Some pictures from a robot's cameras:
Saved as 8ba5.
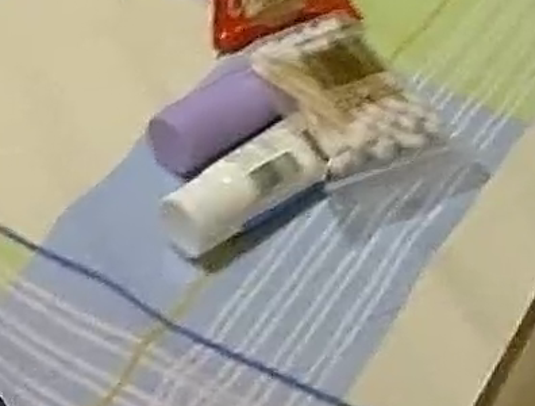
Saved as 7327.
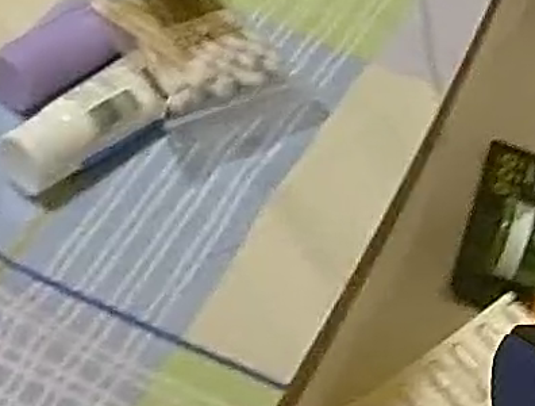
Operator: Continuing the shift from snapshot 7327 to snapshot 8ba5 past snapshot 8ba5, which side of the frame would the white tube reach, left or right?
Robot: right
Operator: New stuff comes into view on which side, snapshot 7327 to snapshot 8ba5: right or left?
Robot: left
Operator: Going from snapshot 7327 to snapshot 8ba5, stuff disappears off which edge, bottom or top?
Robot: bottom
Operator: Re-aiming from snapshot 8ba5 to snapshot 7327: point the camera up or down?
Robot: down
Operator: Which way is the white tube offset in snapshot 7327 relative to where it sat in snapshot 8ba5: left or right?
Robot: left
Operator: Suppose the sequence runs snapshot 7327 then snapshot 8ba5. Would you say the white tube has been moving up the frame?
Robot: no
